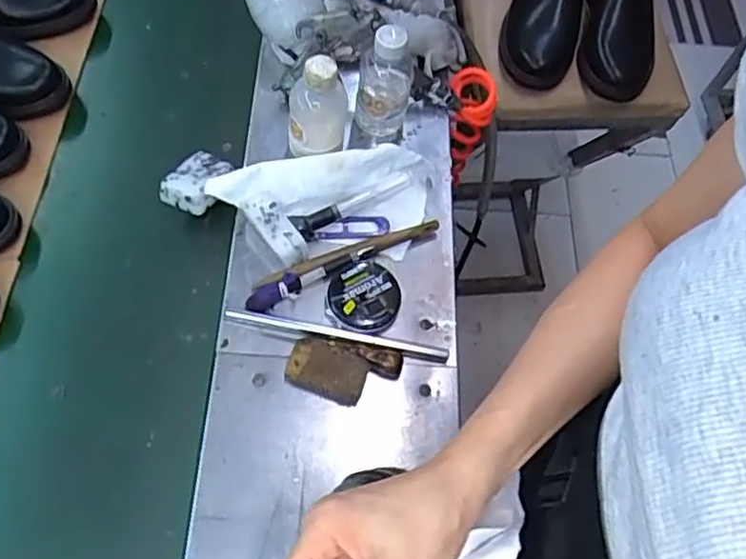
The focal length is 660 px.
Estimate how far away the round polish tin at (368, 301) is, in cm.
63.8
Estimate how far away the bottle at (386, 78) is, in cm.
69.3
